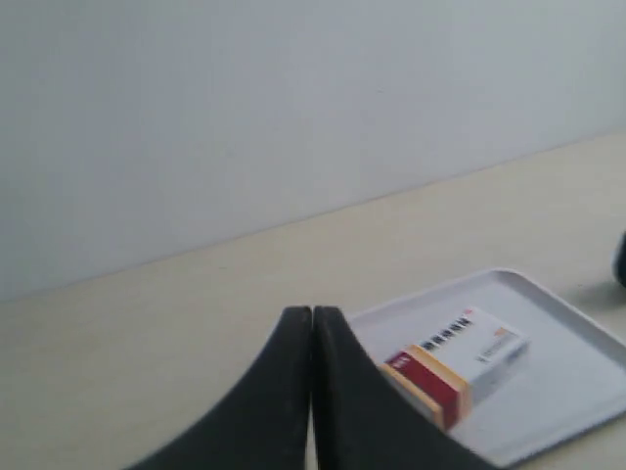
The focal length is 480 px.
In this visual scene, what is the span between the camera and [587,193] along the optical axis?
2.348 feet

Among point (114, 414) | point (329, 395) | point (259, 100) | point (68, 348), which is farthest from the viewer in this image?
point (259, 100)

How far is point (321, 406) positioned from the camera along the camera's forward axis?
9.0cm

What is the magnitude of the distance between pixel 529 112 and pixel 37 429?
2.697 ft

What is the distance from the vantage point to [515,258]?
59.0cm

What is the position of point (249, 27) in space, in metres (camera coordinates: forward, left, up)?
(0.608, 0.077, 0.233)

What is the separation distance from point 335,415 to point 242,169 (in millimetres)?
629

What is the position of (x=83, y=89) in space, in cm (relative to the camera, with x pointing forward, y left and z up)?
(57.1, 26.7, 14.5)

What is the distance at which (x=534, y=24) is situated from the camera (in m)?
0.76

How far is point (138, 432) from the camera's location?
1.397 ft

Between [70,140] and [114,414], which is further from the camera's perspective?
[70,140]

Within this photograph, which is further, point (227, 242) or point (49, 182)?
point (227, 242)

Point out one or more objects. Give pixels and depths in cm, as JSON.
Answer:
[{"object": "box", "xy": [460, 365], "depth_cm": 38.2}]

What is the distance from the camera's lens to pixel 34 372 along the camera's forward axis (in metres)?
0.52

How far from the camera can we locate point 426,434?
0.07 meters

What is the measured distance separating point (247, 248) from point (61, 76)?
322 mm

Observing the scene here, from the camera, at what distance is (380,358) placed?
0.47m

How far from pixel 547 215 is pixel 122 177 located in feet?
1.89
